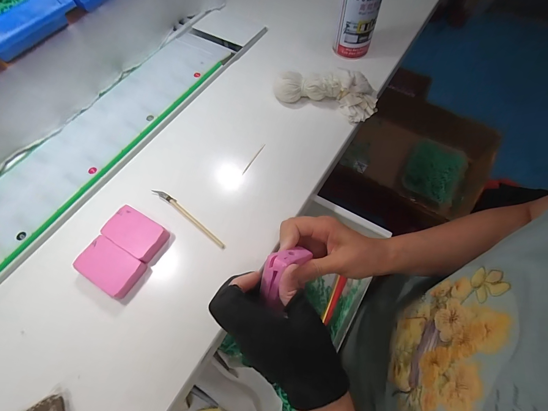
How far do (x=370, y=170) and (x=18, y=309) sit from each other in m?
0.719

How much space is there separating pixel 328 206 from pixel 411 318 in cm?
18.0

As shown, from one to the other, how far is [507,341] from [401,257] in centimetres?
12.2

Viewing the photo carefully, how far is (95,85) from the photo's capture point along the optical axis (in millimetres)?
451

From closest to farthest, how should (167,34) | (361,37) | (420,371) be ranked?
(420,371) < (361,37) < (167,34)

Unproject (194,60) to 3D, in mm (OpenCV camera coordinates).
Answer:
(-141, -257, 491)

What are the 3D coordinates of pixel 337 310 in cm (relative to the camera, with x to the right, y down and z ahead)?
(9.4, 15.7, 41.1)

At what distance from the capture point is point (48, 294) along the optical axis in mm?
318

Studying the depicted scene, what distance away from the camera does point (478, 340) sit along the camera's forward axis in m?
0.207

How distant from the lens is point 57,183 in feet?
1.230

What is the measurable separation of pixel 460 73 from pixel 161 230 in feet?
5.382

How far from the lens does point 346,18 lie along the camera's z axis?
0.439 m

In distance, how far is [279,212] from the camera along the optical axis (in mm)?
855

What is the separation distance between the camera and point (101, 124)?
0.421 m

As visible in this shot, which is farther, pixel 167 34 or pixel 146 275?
pixel 167 34

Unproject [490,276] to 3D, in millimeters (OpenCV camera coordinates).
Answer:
(178, 58, 227)

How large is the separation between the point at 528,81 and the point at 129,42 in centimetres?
177.1

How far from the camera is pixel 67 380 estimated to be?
0.912ft

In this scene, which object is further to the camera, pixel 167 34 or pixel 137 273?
pixel 167 34

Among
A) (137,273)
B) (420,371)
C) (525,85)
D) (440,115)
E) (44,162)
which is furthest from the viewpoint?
(525,85)

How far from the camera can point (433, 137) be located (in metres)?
0.729

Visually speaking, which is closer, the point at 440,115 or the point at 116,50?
the point at 116,50

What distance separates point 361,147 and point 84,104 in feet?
1.946
